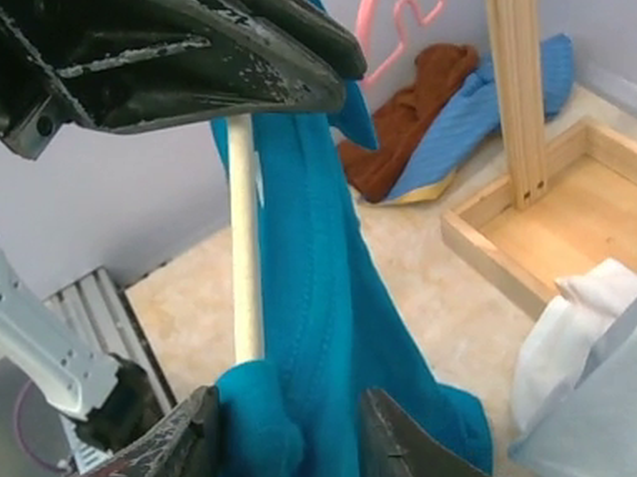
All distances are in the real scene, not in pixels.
**Question:** Please compute the straight-line distance between point (553, 72) and point (523, 318).
**Answer:** About 37.5 cm.

**Question:** Find the depth of point (182, 313).
**Answer:** I'd say 86.8 cm.

**Question:** How far back from the lens is point (20, 218)?
**Answer:** 84.8 cm or so.

**Question:** quick q: point (386, 125) under 70 cm from the cam? (Y/N)
**Answer:** N

**Question:** How far away from the viewer does point (248, 270) sit?
**Answer:** Maybe 16.4 cm.

**Question:** Between point (423, 181) and point (523, 318), which is further from where the shot was taken?
**Answer:** Probably point (423, 181).

**Question:** camera to point (553, 72) distance pls
**Answer:** About 91.6 cm from the camera.

